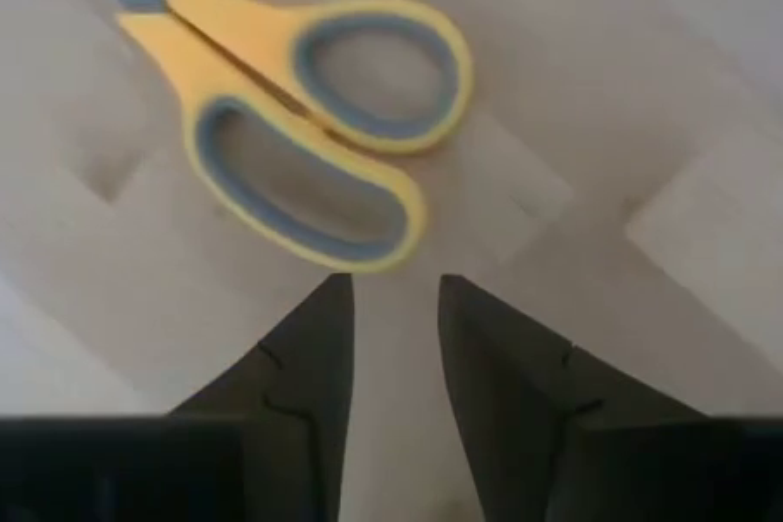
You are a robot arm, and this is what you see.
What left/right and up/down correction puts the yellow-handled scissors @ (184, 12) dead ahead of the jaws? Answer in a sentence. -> For a straight-on approach to the yellow-handled scissors @ (184, 12), shift the end effector 5.6 centimetres to the left and 5.3 centimetres up.
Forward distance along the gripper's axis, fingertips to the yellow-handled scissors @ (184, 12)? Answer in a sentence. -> The gripper's remaining advance to be level with the yellow-handled scissors @ (184, 12) is 6.5 centimetres.
